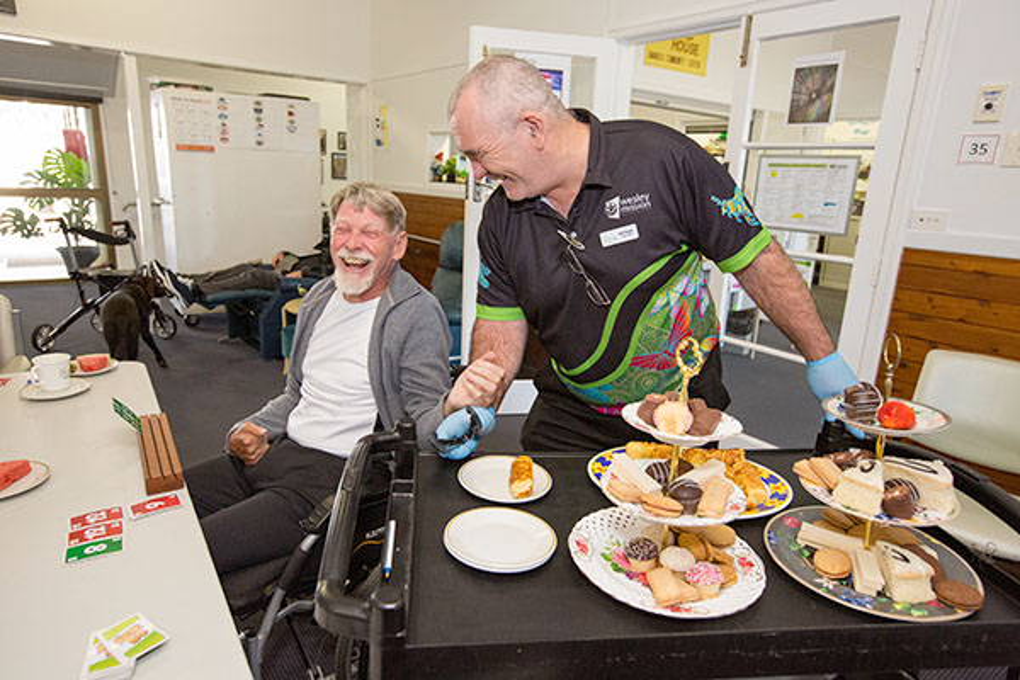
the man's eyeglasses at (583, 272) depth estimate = 125.8 centimeters.
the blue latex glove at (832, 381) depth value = 110.4 centimeters.
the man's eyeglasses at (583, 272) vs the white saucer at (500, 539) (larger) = The man's eyeglasses.
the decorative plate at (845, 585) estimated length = 25.0 centimeters.
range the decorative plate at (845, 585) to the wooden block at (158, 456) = 110.3 centimeters.
